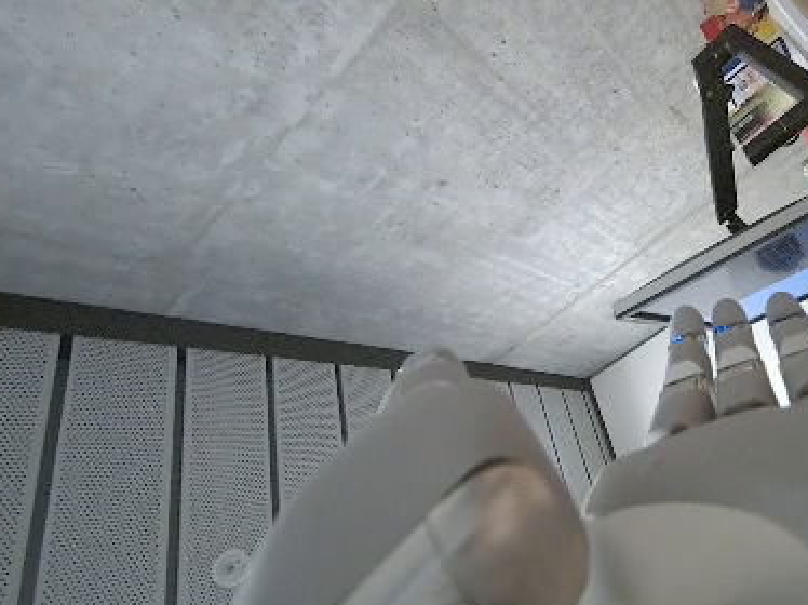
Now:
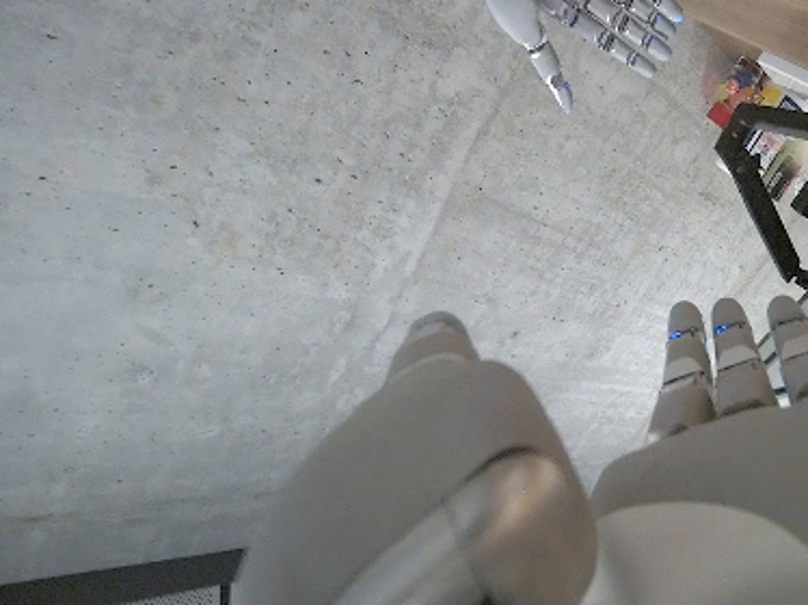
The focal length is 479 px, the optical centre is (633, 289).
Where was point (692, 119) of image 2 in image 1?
[684, 24]
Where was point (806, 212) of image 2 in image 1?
[754, 160]
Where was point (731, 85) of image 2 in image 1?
[731, 2]
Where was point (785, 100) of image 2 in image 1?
[778, 41]
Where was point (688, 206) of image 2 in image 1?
[654, 115]
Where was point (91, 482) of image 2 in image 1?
out of view
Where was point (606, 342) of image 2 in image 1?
[536, 223]
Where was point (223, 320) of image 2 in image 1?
[94, 46]
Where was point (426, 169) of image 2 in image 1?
out of view
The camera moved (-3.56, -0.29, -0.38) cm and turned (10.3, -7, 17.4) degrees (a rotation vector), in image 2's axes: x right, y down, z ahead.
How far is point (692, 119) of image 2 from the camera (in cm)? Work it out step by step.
Same point in image 1: (684, 24)
Lens distortion: small, but non-square pixels can throw off triangulation
Estimated depth ≈ 123.3 cm
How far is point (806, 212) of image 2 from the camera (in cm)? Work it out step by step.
Same point in image 1: (754, 160)
Lens distortion: small, but non-square pixels can throw off triangulation
Estimated depth ≈ 72.9 cm
